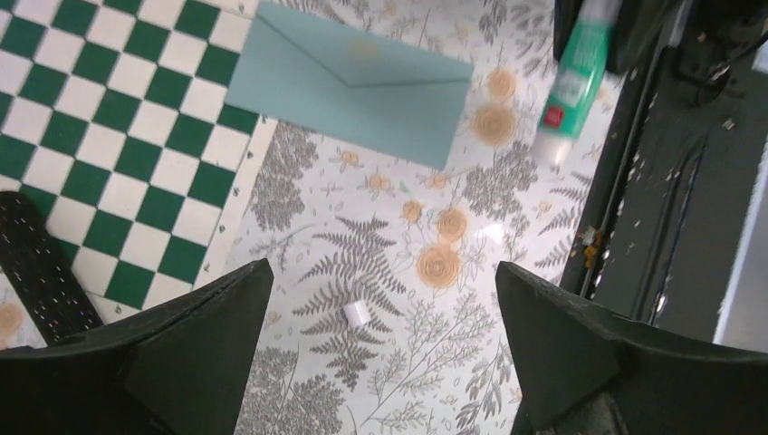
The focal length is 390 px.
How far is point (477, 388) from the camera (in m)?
0.355
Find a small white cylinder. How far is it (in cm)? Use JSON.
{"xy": [356, 310], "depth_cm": 33.9}
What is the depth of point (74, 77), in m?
0.368
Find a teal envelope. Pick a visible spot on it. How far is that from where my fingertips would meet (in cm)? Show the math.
Where the fingertips would meet: pixel (380, 271), depth ≈ 14.9 cm
Teal envelope: pixel (326, 77), depth ≈ 37.3 cm
Ahead = object depth - fingertip depth = 37.3 - 14.9 = 22.4 cm
Right of the fingertips ≈ -5.5 cm
Down from the fingertips ≈ -15.7 cm
Straight-line distance = √(ahead² + right² + down²) = √(22.4² + (-5.5)² + (-15.7)²) = 27.9 cm
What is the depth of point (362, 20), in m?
0.382
